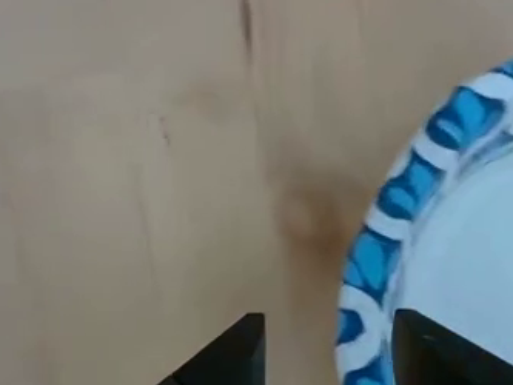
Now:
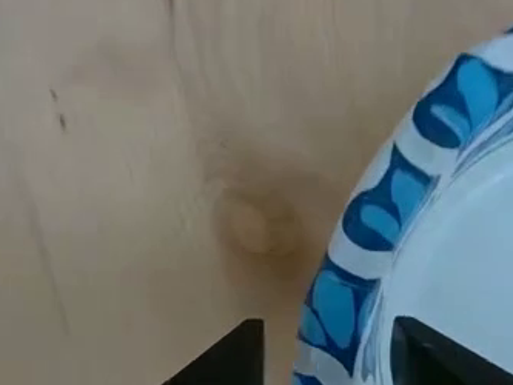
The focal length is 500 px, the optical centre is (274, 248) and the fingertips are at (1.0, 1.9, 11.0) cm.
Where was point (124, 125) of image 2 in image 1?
[211, 142]
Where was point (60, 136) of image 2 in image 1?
[166, 152]
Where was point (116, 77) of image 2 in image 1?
[207, 106]
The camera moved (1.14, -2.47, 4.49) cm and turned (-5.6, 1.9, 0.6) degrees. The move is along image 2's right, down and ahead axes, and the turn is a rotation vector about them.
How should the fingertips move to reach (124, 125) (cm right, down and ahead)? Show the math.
Same point in image 1: (211, 142)
Lens distortion: small
Corrected for the turn = (211, 142) rotated by (5.6, -1.9, -0.6) degrees = (191, 90)
Parallax in x = 191 - 124 = 67 px
Pixels from centre = 191 - 274 = -83 px
Depth = (focal length * move right - pixels from centre * move ahead) / parallax = (500 * 1.14 - (-83) * 4.49) / 67 = (570 - (-372.67)) / 67 = 942.67 / 67 = 14.1 cm
Right of the camera = (x - centre x) * depth / focal length = (124 - 274) * 14.1 / 500 = -4.2 cm
Down from the camera = (y - centre y) * depth / focal length = (125 - 248) * 14.1 / 500 = -3.5 cm
From the fingertips = (right, down, depth) - fingertips = (-4.2, -3.5, 14.1) - (1.0, 1.9, 11.0) = (-5.2, -5.4, 3.1) cm
If I closed now, would that point be between the fingertips? no
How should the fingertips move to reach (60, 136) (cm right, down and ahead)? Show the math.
Same point in image 1: (166, 152)
Lens distortion: small
Corrected for the turn = (166, 152) rotated by (5.6, -1.9, -0.6) degrees = (144, 100)
Parallax in x = 144 - 60 = 84 px
Pixels from centre = 144 - 274 = -130 px
Depth = (focal length * move right - pixels from centre * move ahead) / parallax = (500 * 1.14 - (-130) * 4.49) / 84 = (570 - (-583.7)) / 84 = 1153.7 / 84 = 13.7 cm
Right of the camera = (x - centre x) * depth / focal length = (60 - 274) * 13.7 / 500 = -5.9 cm
Down from the camera = (y - centre y) * depth / focal length = (136 - 248) * 13.7 / 500 = -3.1 cm
From the fingertips = (right, down, depth) - fingertips = (-5.9, -3.1, 13.7) - (1.0, 1.9, 11.0) = (-6.9, -5.0, 2.7) cm
If I closed now, would that point be between the fingertips? no
